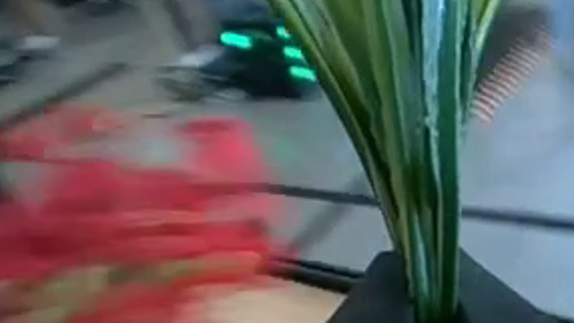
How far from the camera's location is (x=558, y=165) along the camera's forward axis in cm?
219.5

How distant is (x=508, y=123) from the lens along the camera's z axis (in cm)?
260.1

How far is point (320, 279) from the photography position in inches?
27.42

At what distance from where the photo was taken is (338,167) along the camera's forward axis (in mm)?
2784

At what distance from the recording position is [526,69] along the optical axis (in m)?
2.991

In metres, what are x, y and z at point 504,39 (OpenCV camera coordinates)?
(1.177, -0.661, 3.423)

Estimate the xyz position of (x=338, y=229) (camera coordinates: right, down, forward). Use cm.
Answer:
(19.2, 24.7, 237.3)

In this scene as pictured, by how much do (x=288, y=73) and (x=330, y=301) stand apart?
3.172 metres

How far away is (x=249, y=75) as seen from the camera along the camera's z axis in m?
3.980

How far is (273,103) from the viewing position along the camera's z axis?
378.1cm

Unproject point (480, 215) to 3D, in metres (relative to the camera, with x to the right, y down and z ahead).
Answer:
(0.649, 0.181, 2.129)

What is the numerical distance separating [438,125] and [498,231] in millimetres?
2051

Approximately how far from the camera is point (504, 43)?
339.5 centimetres

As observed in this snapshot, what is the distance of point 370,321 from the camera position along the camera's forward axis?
75 mm
